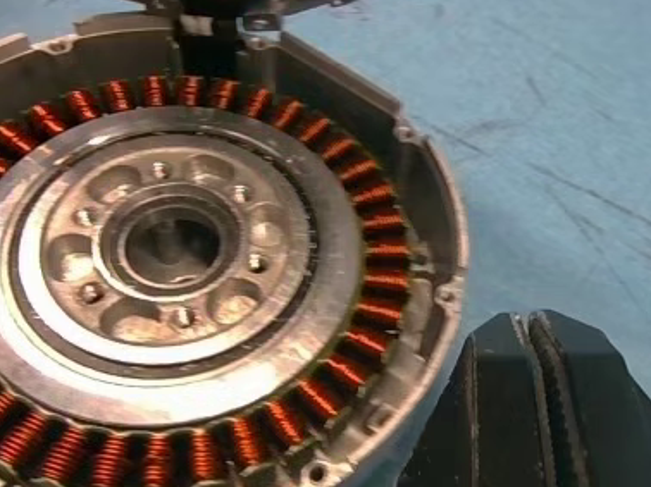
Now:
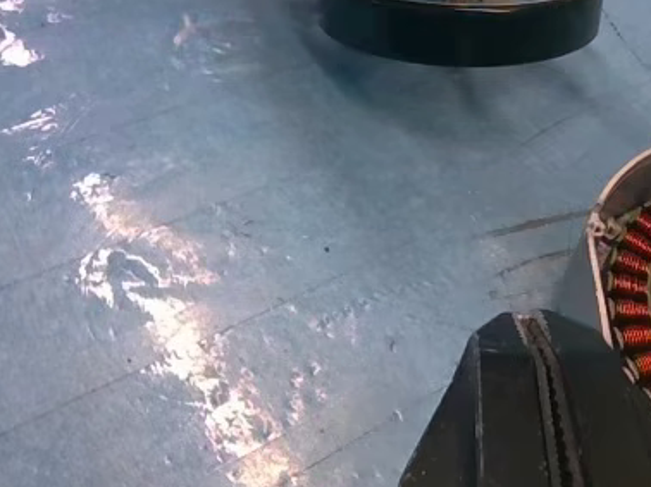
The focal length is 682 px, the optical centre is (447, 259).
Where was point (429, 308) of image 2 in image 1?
out of view
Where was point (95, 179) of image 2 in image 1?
out of view
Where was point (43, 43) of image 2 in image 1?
out of view
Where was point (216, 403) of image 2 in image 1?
out of view
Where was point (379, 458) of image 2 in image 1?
out of view
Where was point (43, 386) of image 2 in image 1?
out of view
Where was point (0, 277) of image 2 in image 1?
out of view
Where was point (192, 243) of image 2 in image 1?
out of view
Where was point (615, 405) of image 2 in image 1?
on the gripper
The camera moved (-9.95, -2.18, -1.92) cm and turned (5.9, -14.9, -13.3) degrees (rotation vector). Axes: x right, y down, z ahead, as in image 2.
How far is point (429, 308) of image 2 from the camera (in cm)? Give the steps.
In image 1: out of view, so can't triangulate
Estimated depth ≈ 16.1 cm
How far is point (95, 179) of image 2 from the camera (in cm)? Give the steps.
In image 1: out of view, so can't triangulate
Estimated depth ≈ 16.5 cm
